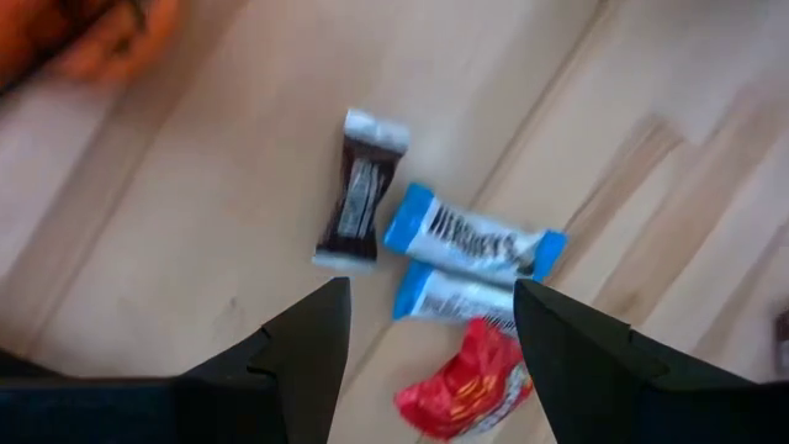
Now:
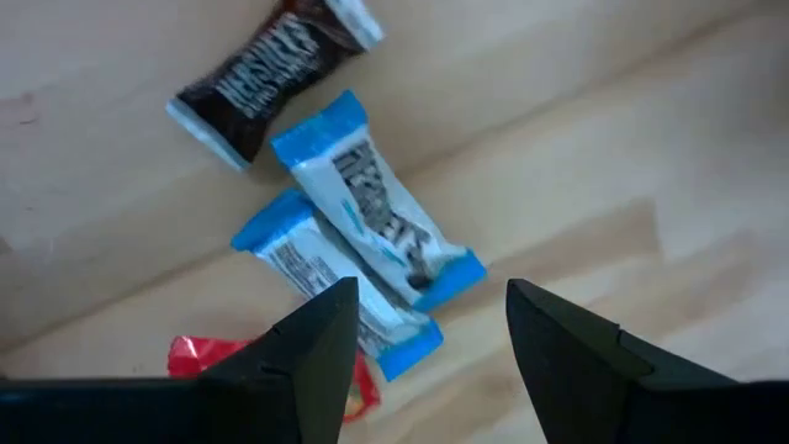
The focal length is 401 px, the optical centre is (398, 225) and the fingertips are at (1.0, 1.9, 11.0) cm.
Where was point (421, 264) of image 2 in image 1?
[519, 259]
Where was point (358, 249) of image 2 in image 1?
[474, 274]
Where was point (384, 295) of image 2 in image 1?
[505, 293]
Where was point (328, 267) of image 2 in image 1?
[462, 296]
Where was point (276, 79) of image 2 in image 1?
[367, 206]
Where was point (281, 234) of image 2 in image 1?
[420, 293]
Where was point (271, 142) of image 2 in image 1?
[382, 241]
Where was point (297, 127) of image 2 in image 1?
[392, 223]
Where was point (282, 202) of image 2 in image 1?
[411, 273]
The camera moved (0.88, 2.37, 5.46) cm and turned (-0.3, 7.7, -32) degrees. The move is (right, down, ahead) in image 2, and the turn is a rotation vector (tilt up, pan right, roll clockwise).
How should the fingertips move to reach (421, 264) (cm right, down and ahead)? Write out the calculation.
In image 1: (519, 259)
Lens distortion: small
Corrected for the turn = (519, 259) rotated by (0.3, -7.7, 32) degrees = (430, 299)
Disparity in y = 299 − 264 = 35 px
Pixels from centre = 299 − 225 = 74 px
Depth = (focal length × move down − pixels from centre × move ahead) ÷ disparity = (401 × 2.37 − 74 × 5.46) ÷ 35 = (950.37 − 404.04) ÷ 35 = 546.33 ÷ 35 = 15.6 cm
Right of the camera = (x − centre x) × depth ÷ focal length = (421 − 398) × 15.6 ÷ 401 = 0.9 cm
Down from the camera = (y − centre y) × depth ÷ focal length = (264 − 225) × 15.6 ÷ 401 = 1.5 cm
Offset = (right, down, depth) − fingertips = (0.9, 1.5, 15.6) − (1.0, 1.9, 11.0) = (-0.1, -0.4, 4.6) cm
Would the fingertips close on that exact spot? no
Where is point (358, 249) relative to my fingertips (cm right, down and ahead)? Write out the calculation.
In image 1: (474, 274)
Lens distortion: small
Corrected for the turn = (474, 274) rotated by (0.3, -7.7, 32) degrees = (386, 289)
Disparity in y = 289 − 249 = 40 px
Pixels from centre = 289 − 225 = 64 px
Depth = (focal length × move down − pixels from centre × move ahead) ÷ disparity = (401 × 2.37 − 64 × 5.46) ÷ 40 = (950.37 − 349.44) ÷ 40 = 600.93 ÷ 40 = 15.0 cm
Right of the camera = (x − centre x) × depth ÷ focal length = (358 − 398) × 15.0 ÷ 401 = -1.5 cm
Down from the camera = (y − centre y) × depth ÷ focal length = (249 − 225) × 15.0 ÷ 401 = 0.9 cm
Offset = (right, down, depth) − fingertips = (-1.5, 0.9, 15.0) − (1.0, 1.9, 11.0) = (-2.5, -1.0, 4.0) cm
Would the fingertips close on that exact spot? no
